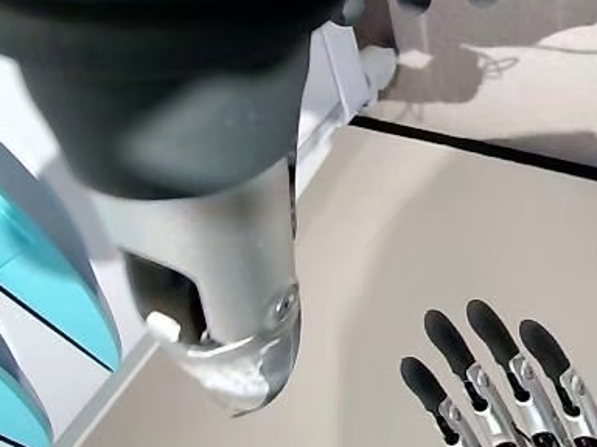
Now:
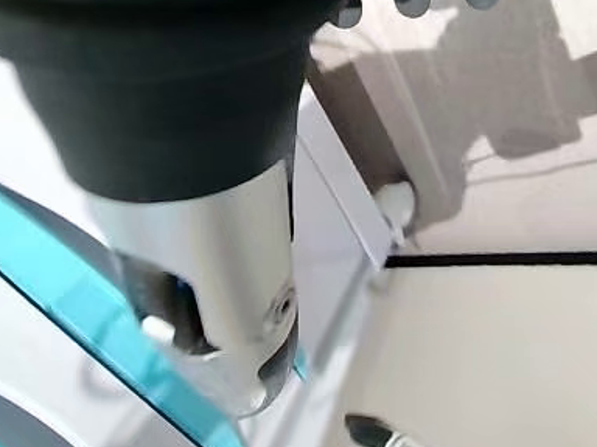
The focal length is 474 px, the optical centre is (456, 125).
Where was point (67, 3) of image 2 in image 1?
on the gripper
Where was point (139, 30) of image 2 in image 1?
on the gripper
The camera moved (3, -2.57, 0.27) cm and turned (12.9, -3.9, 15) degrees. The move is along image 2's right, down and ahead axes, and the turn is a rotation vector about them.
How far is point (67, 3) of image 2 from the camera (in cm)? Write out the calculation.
Match in image 1: it moves with the camera, so can't triangulate
Depth ≈ 4.6 cm
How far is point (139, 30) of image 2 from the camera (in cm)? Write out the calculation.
Match in image 1: it moves with the camera, so can't triangulate
Depth ≈ 4.7 cm
